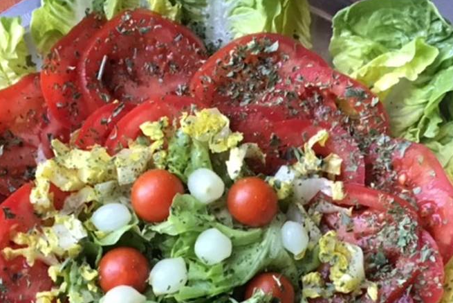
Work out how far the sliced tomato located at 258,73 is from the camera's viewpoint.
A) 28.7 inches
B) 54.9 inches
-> A
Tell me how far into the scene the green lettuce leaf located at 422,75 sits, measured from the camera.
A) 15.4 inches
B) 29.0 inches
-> B
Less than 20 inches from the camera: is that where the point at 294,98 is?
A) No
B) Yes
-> A
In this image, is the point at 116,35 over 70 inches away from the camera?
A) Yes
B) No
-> B
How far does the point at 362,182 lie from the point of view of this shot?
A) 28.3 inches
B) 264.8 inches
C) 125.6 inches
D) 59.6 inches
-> A
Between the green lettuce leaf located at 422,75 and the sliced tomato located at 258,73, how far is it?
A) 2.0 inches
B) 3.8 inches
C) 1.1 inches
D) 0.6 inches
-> B
